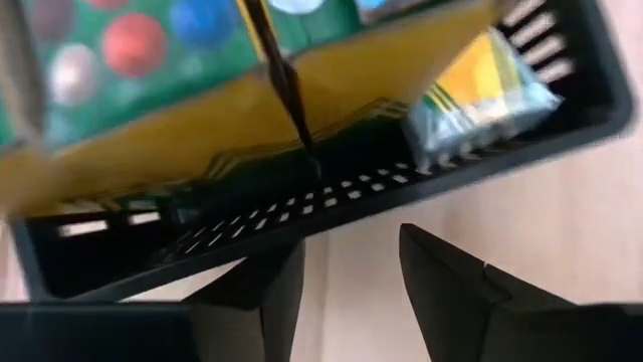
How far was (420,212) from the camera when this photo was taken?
134 millimetres

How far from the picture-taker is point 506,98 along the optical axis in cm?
8.3

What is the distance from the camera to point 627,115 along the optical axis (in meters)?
0.073

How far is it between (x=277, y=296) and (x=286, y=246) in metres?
0.016

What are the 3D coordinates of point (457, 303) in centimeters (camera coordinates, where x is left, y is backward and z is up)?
(-2.9, -6.9, -2.6)

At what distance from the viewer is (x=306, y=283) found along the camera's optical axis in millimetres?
133

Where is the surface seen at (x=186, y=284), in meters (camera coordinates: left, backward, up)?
(0.058, -0.135, -0.042)

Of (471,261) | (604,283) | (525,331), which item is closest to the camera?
(525,331)

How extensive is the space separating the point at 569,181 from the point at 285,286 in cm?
12.6

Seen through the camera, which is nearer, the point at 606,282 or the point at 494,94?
the point at 494,94

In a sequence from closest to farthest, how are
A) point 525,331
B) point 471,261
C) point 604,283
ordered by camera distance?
point 525,331 < point 471,261 < point 604,283

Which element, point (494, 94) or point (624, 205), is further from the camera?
point (624, 205)

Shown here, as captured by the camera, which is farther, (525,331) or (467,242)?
(467,242)

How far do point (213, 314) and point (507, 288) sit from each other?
5.5 cm

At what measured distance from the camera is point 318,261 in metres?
0.133

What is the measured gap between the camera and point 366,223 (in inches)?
5.26

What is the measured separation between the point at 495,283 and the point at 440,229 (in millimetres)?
69

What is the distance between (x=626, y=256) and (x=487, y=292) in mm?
117

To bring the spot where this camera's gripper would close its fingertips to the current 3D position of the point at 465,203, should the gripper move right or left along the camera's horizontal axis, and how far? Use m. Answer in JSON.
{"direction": "right", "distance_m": 0.048}

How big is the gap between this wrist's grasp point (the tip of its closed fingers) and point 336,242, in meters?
0.025

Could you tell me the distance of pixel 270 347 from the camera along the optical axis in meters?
0.066

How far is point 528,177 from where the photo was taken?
0.134 metres

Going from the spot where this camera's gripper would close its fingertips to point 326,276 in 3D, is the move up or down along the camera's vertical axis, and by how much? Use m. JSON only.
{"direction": "down", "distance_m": 0.019}

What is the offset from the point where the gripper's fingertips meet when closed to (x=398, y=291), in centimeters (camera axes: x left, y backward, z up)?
(-2.0, -2.3, -2.5)

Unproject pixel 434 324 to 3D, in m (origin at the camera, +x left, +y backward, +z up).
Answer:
(-0.028, -0.081, -0.035)

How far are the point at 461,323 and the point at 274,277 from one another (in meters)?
0.041

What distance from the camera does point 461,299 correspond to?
0.221 feet
